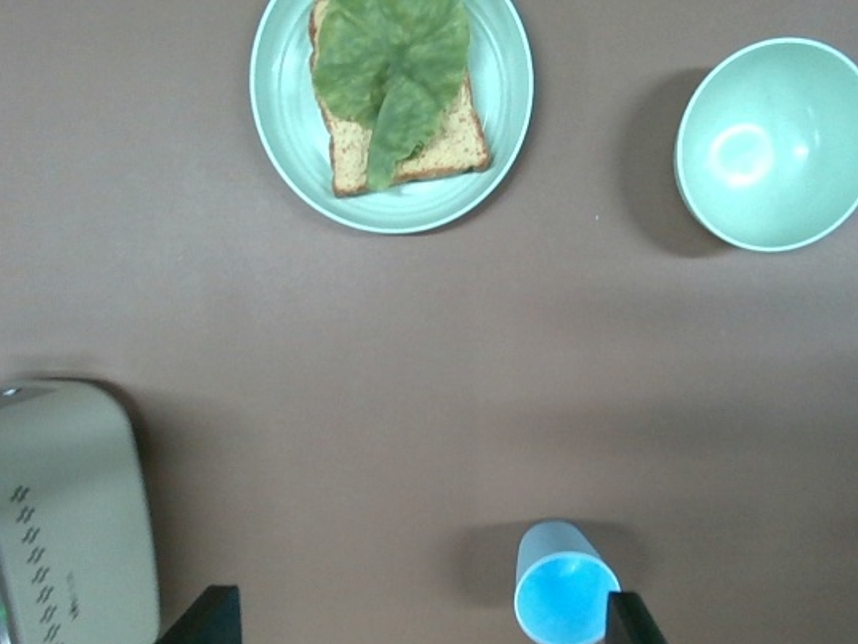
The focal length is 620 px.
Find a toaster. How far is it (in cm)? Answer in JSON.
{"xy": [51, 568], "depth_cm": 38.9}
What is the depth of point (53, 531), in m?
0.393
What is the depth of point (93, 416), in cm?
45.6
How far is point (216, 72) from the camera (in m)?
0.452
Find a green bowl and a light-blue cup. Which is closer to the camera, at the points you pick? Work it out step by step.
Green bowl: pixel (780, 131), depth ≈ 44.3 cm
Light-blue cup: pixel (563, 579), depth ≈ 51.5 cm
Compare the depths: 44.3 < 51.5
Closer to the camera: green bowl
